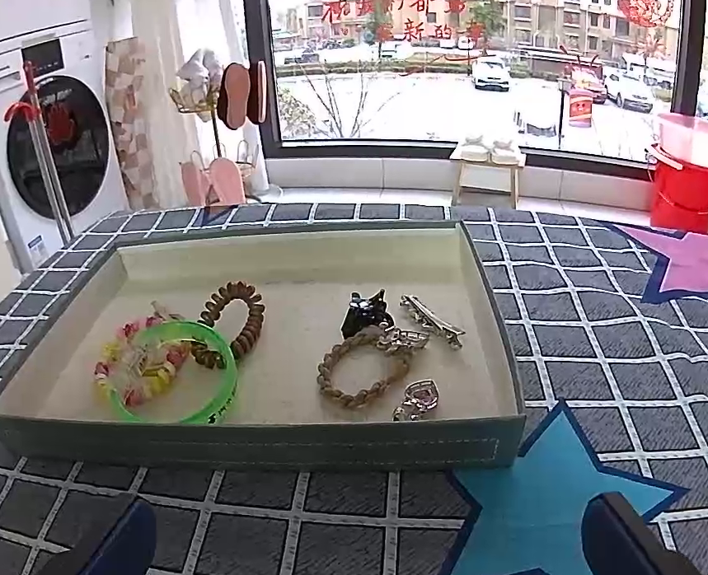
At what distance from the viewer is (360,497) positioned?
0.215 meters

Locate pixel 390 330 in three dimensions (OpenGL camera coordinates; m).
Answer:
(0.023, -0.027, -0.316)

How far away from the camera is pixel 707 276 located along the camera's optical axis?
370 mm

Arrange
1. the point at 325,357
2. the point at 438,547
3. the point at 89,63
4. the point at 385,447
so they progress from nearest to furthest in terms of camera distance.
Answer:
the point at 438,547, the point at 385,447, the point at 325,357, the point at 89,63

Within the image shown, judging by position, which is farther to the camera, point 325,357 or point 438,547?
point 325,357

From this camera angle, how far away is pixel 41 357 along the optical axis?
28.8 centimetres

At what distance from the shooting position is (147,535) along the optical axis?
0.299ft

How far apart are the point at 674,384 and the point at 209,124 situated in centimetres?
195.7

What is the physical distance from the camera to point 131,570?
82 mm

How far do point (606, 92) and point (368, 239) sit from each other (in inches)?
73.35

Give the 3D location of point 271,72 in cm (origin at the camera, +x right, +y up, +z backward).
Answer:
(-34.6, 91.3, -198.7)

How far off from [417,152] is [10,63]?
154.9 cm

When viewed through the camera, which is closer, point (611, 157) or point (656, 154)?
point (656, 154)

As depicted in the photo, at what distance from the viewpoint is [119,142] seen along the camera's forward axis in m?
1.762

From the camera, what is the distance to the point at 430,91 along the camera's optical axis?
1945mm

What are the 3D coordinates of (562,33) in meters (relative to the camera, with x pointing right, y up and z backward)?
(0.794, 1.022, -1.688)

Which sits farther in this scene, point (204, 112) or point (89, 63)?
point (204, 112)

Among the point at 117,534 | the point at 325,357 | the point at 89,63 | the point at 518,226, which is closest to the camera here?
the point at 117,534

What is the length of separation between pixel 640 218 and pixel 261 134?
161.0 centimetres

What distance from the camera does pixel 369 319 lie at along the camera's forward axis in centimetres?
31.4

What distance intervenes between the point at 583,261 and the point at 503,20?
5.662ft

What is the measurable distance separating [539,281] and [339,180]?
72.25 inches

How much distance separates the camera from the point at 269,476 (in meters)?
0.228
